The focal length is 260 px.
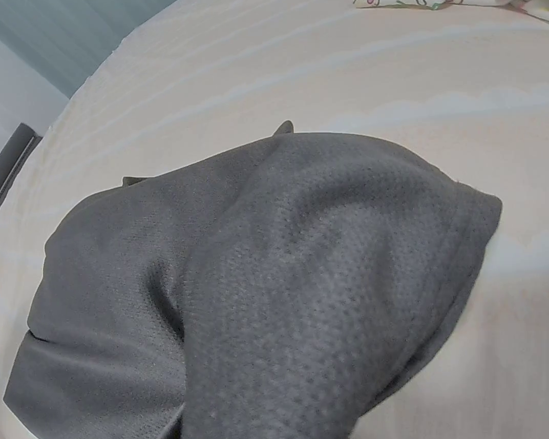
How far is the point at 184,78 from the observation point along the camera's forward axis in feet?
0.956

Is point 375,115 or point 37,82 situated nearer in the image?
point 375,115

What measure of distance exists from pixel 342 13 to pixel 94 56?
2.100 m

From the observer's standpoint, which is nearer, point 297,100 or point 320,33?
point 297,100

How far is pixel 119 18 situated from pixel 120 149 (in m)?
1.715

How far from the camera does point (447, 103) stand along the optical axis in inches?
4.81

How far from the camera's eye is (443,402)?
0.226ft

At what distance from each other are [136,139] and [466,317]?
0.312m

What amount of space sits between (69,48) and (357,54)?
2266 millimetres

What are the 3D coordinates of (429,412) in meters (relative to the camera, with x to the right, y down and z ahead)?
(0.053, 0.061, 0.069)

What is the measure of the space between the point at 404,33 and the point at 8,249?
641 mm

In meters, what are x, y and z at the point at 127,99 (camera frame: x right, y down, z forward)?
(-0.232, -0.198, 0.370)

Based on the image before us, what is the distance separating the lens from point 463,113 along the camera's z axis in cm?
11.6

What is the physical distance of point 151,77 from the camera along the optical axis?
36.8cm

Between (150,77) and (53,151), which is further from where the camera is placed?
(53,151)

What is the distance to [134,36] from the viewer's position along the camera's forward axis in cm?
90.7

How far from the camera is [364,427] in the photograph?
74mm

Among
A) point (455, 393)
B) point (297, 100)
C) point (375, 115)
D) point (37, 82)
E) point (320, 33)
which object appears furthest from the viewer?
point (37, 82)

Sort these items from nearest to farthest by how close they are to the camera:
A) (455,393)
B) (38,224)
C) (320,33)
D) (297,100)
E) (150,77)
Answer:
(455,393), (297,100), (320,33), (38,224), (150,77)

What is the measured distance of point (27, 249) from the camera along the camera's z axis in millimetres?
288

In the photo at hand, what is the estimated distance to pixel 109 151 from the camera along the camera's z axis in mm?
289

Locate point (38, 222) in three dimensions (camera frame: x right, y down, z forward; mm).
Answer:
(-363, 0, 315)

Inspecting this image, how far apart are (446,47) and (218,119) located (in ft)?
0.565
